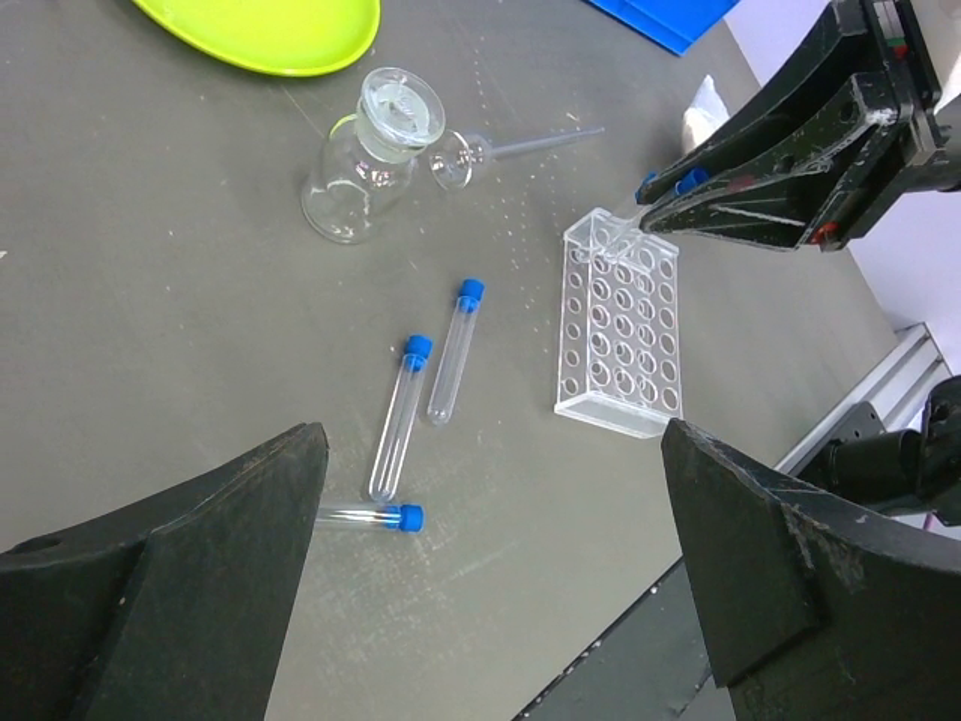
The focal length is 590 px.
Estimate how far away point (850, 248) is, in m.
0.675
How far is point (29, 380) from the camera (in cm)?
22.5
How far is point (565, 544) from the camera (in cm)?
32.9
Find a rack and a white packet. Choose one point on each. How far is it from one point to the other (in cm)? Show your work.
Rack: pixel (625, 323), depth ≈ 36.7 cm
White packet: pixel (701, 105), depth ≈ 49.5 cm
Difference across the image ≈ 21.6 cm
Depth difference = 49.5 − 36.7 = 12.8 cm
Distance = √(difference across the image² + depth difference²) = √(21.6² + 12.8²) = 25.1 cm
